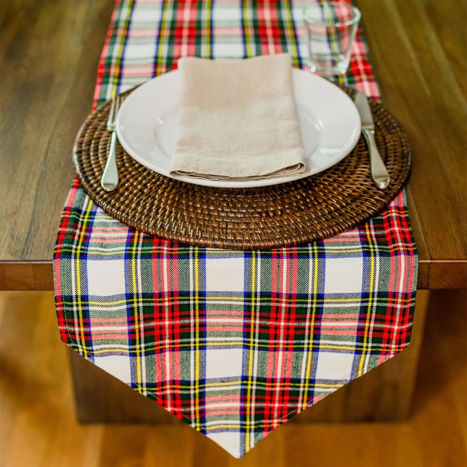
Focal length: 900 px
Camera-to-white dinner plate range, in cm? A rough figure will do.

Approx. 104 cm.

Estimate the distance from the camera to the folded linen napkin located at (237, 120). Give it in cm. A rough figure will do.

Approx. 101 cm.

Checking: how far is the woven rattan charger located at (244, 206) from the folded linen napkin located at (237, 120), in cm? A rough figure will do.

Approx. 13 cm.

